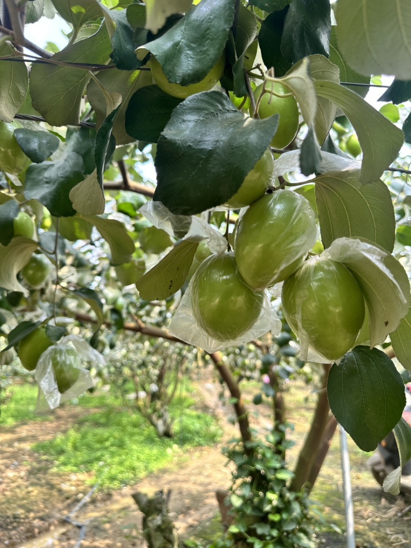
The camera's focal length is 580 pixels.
10 centimeters wide hole, the plastic bag covering fruit at column 323, row 307 pass or not
[A] No
[B] Yes
Answer:
[B]
Could you tell me how far apart the transparent plastic wrapper at column 222, row 308 and the large green leaf at column 206, row 152 really are?
[A] 29.6 centimeters
[B] 60.2 centimeters
[C] 14.5 centimeters
[D] 7.1 centimeters
Answer:
[C]
How wide is the cluster of green fruit at column 274, row 263, so I know how far to open the claw?
[A] 128.4 centimeters
[B] 26.5 centimeters
[C] 12.1 centimeters
[D] 58.4 centimeters
Answer:
[C]
open gripper how much for the large green leaf at column 206, row 152?
[A] 11.0 centimeters
[B] 4.7 centimeters
[C] 7.2 centimeters
[D] 3.1 centimeters
Answer:
[C]
the transparent plastic wrapper at column 222, row 308 how wide
[A] 8.0 centimeters
[B] 3.9 centimeters
Answer:
[A]
Which one is less deep in the scene, the plastic bag covering fruit at column 323, row 307 or the large green leaf at column 206, row 152?
[A] the large green leaf
[B] the plastic bag covering fruit
Answer:
[A]
Work out how far the transparent plastic wrapper at column 222, row 308 is from the camera's viewpoint.
[A] 45.4 centimeters
[B] 205.7 centimeters
[C] 96.6 centimeters
[D] 21.3 centimeters
Answer:
[A]
